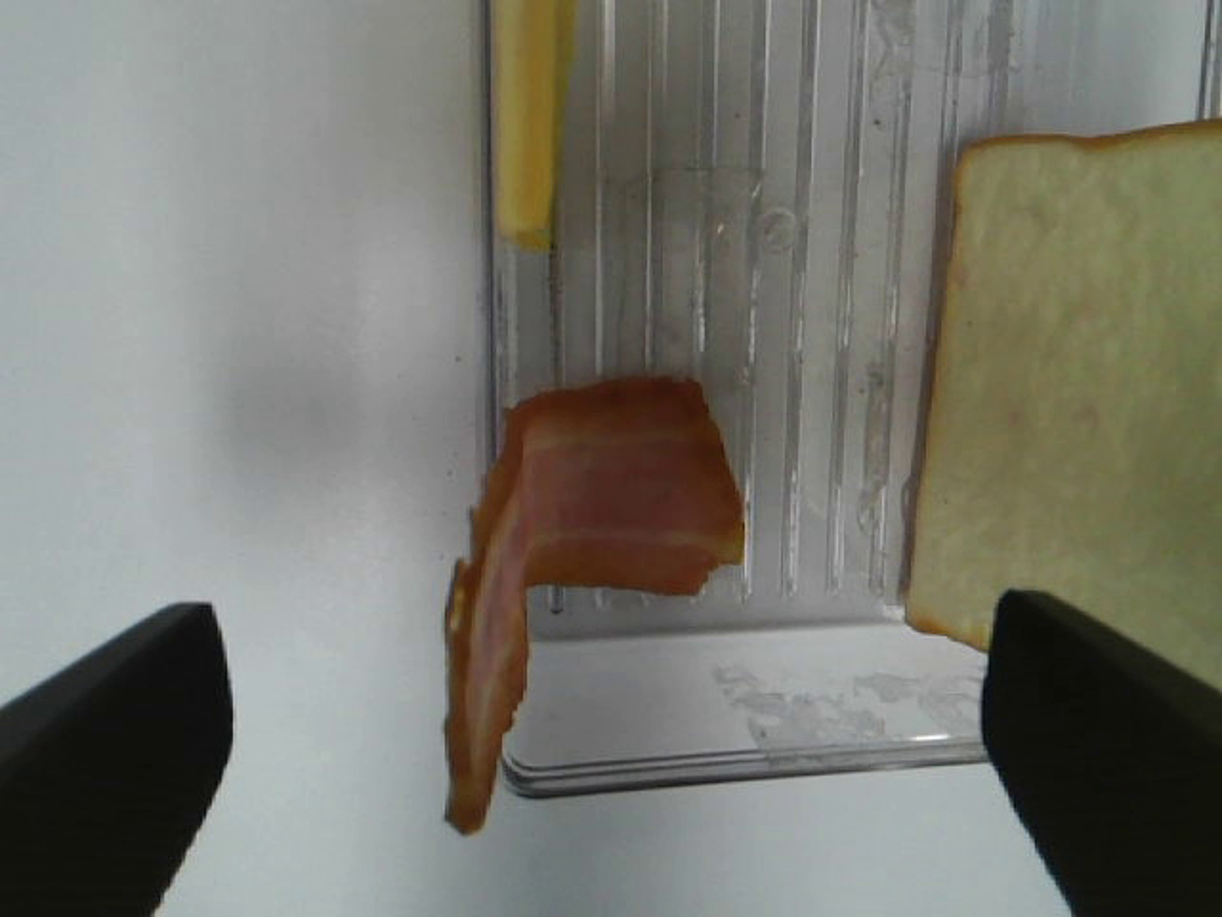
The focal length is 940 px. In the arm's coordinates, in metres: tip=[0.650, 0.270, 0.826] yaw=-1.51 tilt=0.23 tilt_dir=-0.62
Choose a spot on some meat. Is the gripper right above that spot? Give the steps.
Meat: at (608, 491)
Where the gripper would land: (545, 496)
Gap right in the image: about 0.014 m
Gap up in the image: about -0.001 m
Image right, in the arm's axes = (cos(yaw), sin(yaw)) = (cos(-1.51), sin(-1.51)) = (0.061, -0.998)
Image up, in the arm's axes = (-sin(yaw), cos(yaw)) = (0.998, 0.061)
Move = gap right * image right + gap up * image up = 0.014 * (0.061, -0.998) + (-0.001) * (0.998, 0.061) = (0.000, -0.014) m
Target = tip + move = (0.650, 0.270) + (0.000, -0.014) = (0.650, 0.256) m
Length of the move = sqrt(0.000^2 + (-0.014)^2) = 0.014 m
Lined up (within 0.02 m)? 0.014 < 0.02, so yes
